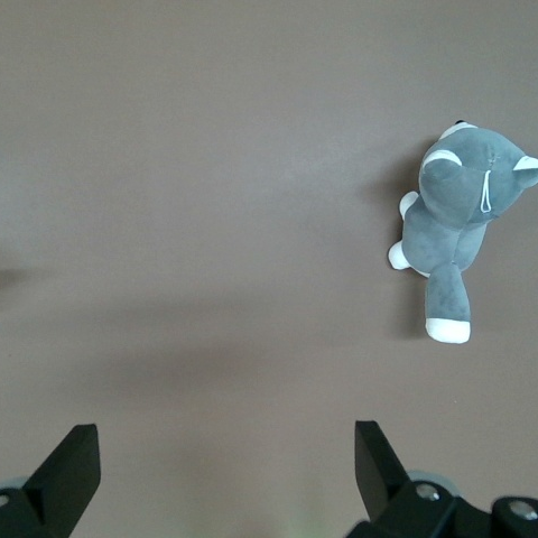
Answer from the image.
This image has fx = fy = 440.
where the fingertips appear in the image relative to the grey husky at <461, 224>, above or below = Below.
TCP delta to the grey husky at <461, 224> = 26cm right; 7cm up; 36cm forward.
